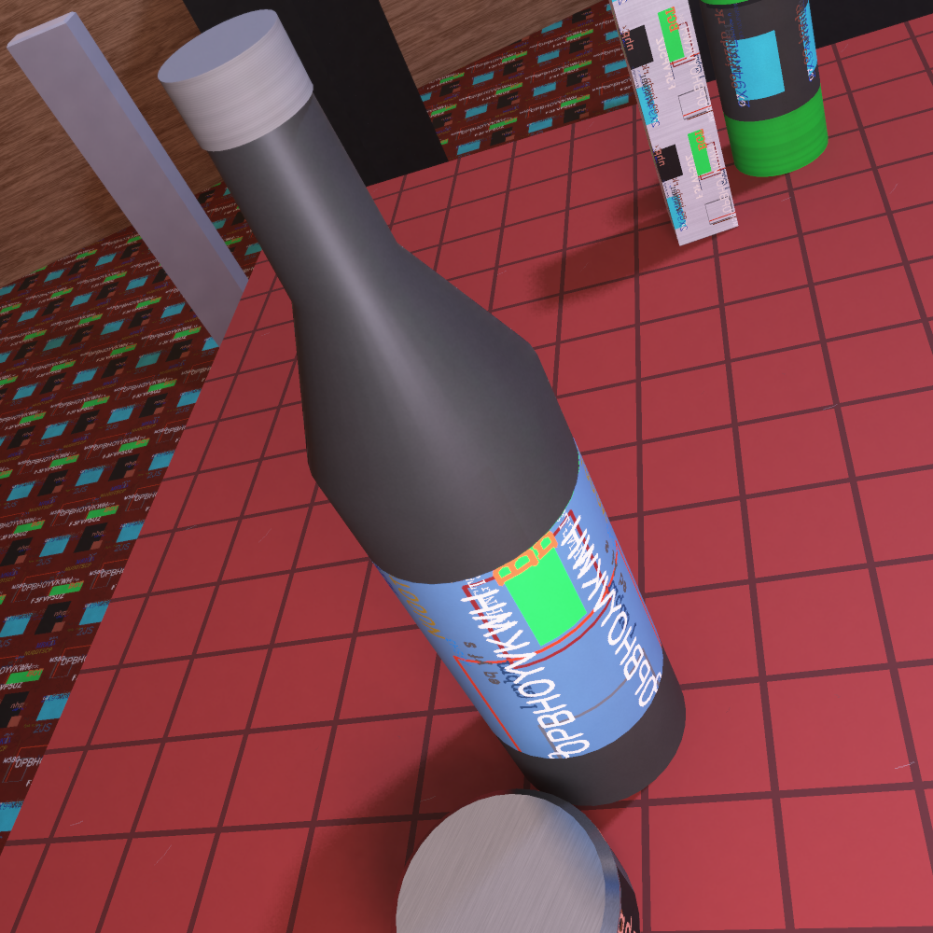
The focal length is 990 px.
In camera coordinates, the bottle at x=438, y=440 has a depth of 26.1 centimetres.
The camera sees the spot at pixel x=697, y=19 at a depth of 183.7 centimetres.
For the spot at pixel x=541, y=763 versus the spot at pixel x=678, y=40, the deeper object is the spot at pixel x=678, y=40.
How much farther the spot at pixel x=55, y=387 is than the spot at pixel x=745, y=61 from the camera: 213.9 centimetres.
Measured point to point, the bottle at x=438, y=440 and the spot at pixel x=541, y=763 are 16.6 centimetres apart.
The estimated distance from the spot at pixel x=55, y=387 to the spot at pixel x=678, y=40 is 252.1 centimetres.
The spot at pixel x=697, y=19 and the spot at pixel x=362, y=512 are 183.3 centimetres apart.
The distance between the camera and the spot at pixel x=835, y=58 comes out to 70.4 centimetres.
